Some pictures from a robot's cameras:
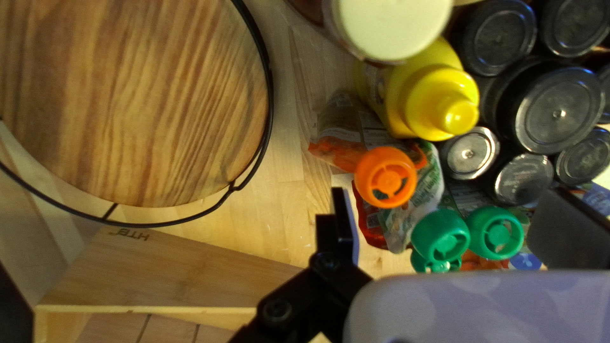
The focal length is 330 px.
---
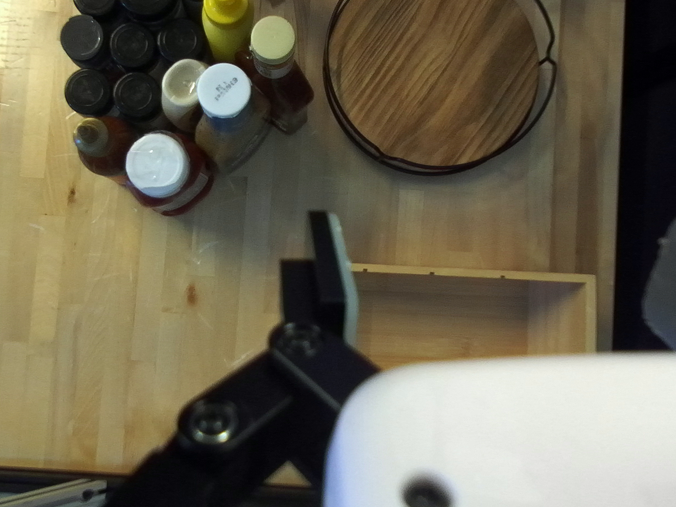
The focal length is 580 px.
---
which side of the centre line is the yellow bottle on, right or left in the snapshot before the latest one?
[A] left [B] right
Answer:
[B]
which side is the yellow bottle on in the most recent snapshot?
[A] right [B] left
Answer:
[B]
